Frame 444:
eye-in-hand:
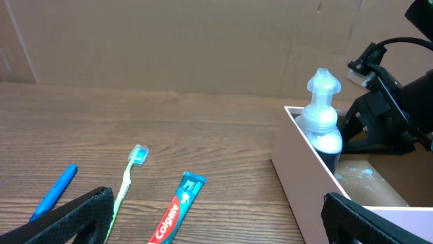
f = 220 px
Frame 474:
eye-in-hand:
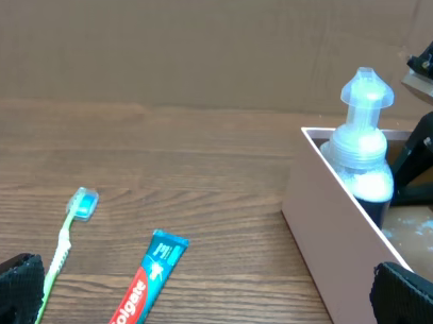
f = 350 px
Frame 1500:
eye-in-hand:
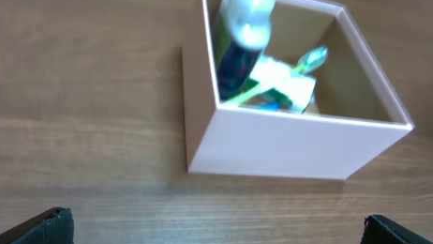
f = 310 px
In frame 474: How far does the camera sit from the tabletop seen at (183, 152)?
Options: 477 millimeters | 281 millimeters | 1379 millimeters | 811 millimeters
477 millimeters
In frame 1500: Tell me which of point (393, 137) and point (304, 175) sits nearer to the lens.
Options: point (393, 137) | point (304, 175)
point (393, 137)
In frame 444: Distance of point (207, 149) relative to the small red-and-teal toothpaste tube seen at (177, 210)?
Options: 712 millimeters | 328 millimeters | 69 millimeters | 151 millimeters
151 millimeters
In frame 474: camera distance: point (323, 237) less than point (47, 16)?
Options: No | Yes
Yes
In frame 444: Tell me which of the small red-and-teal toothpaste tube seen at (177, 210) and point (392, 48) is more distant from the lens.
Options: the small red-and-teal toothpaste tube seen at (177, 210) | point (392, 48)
point (392, 48)
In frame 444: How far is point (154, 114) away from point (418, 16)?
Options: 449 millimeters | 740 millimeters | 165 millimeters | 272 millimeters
449 millimeters
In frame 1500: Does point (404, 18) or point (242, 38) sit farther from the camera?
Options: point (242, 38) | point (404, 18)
point (404, 18)
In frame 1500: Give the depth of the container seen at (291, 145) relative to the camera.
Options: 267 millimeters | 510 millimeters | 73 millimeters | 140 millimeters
267 millimeters
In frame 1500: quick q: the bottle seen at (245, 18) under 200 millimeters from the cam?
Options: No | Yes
No
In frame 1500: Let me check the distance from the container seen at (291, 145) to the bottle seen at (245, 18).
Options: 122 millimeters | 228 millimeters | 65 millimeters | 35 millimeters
122 millimeters
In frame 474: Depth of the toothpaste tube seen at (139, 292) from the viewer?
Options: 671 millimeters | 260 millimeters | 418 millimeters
260 millimeters
